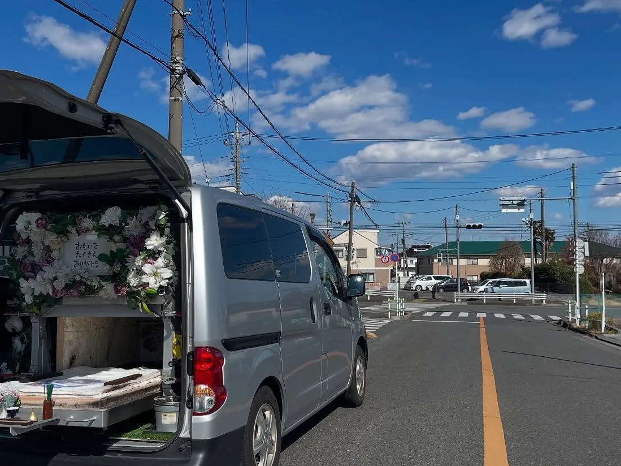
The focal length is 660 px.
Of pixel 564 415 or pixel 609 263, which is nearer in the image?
pixel 564 415

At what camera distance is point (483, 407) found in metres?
8.00

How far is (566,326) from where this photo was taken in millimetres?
27134

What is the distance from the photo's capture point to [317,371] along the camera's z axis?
5.86 metres

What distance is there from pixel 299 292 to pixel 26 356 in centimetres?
220

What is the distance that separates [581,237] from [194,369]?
2295 centimetres

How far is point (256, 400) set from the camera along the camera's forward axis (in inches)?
174

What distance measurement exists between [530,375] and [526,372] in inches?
17.7

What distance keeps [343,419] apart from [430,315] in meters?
26.2

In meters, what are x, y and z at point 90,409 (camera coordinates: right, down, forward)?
(-1.32, 1.06, 3.86)

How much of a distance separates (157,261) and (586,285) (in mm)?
56141

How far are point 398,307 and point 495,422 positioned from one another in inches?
922

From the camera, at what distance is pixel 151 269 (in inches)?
168

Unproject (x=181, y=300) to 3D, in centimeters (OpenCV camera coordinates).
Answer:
(-81, 42, 408)

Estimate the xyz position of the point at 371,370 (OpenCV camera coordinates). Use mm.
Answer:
(1053, 2386, 11358)

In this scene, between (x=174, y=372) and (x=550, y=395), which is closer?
(x=174, y=372)

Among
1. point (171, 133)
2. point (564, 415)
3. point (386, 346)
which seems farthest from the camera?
point (386, 346)

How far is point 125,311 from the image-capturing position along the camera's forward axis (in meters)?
4.59

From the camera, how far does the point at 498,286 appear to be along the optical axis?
53614 mm

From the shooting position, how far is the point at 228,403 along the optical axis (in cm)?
401

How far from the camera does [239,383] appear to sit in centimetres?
416

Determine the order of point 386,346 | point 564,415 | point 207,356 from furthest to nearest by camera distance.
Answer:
point 386,346 > point 564,415 > point 207,356

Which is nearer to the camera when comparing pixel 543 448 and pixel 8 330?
pixel 8 330
